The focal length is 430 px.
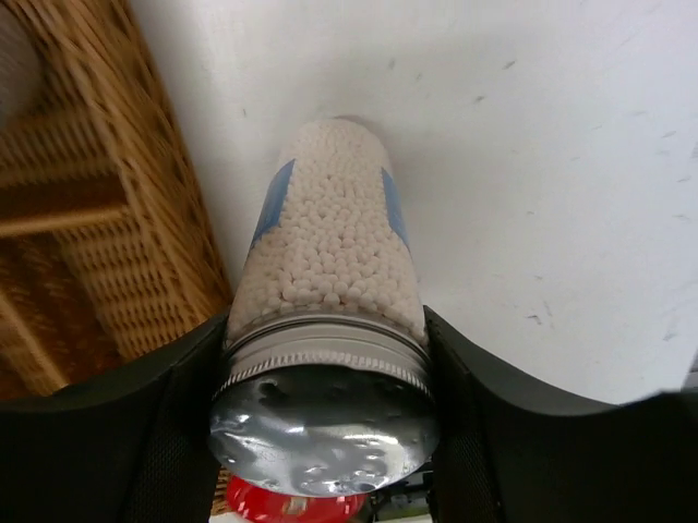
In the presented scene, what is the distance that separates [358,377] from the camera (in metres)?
0.092

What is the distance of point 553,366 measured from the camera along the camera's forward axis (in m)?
0.360

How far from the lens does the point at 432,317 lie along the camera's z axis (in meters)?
0.131

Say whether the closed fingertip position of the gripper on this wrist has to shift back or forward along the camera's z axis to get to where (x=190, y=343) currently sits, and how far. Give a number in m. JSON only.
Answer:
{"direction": "back", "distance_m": 0.044}

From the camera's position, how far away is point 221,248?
27.4 cm

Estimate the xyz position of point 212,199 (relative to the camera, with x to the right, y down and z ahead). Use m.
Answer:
(-0.082, -0.041, 0.256)

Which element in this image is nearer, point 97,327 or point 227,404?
point 227,404

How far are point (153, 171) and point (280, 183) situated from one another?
5.9cm

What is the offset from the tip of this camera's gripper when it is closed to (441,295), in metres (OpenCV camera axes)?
(0.073, 0.004, 0.159)

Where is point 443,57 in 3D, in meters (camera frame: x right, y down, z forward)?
(0.048, -0.109, 0.218)

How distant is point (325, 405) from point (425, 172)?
0.625 feet

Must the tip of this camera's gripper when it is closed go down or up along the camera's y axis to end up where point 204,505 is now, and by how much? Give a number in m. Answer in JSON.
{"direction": "down", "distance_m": 0.042}

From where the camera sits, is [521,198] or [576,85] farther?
[521,198]

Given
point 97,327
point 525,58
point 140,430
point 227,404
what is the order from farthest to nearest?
point 97,327
point 525,58
point 227,404
point 140,430

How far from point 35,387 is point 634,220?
453 millimetres

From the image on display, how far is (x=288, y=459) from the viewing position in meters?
0.097

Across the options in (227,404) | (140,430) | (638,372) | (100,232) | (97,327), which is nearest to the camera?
(140,430)

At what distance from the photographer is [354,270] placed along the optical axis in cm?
11.7

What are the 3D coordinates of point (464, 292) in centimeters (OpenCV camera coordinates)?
(8.3, 1.8, 30.8)

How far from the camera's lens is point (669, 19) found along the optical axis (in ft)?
0.703

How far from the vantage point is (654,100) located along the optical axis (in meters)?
0.237

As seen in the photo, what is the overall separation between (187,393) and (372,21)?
193 millimetres

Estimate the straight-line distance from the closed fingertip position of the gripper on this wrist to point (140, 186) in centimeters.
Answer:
10.6

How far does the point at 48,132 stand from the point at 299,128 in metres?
0.132

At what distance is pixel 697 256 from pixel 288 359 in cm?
33.6

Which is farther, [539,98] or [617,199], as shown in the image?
[617,199]

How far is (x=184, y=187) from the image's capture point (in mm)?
224
